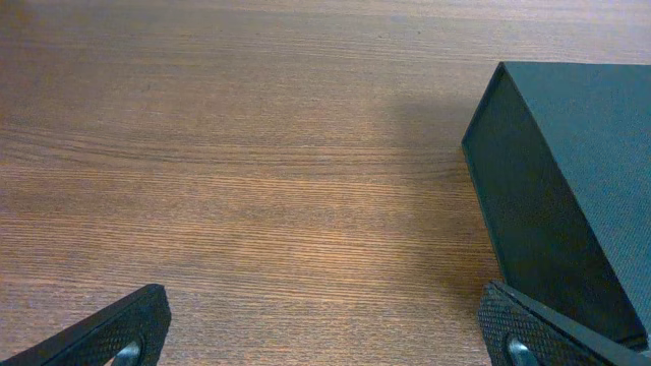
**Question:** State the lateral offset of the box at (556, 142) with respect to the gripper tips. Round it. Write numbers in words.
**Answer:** Right thirteen centimetres.

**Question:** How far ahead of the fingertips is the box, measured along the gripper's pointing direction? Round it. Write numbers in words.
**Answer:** Ten centimetres.

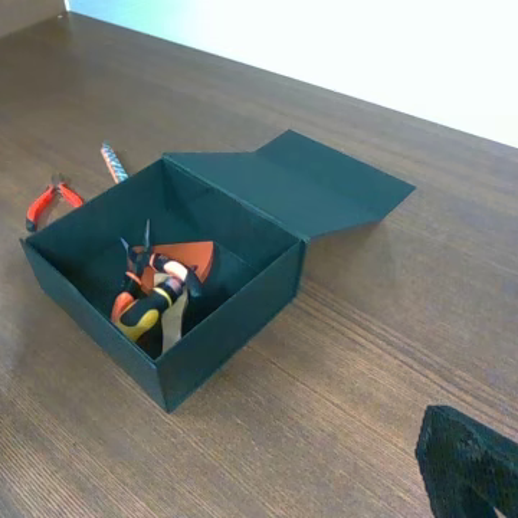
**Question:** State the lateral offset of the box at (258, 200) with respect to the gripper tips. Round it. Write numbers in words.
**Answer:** Right six centimetres.

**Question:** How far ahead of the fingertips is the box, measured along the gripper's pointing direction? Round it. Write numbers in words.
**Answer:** Thirty-eight centimetres.

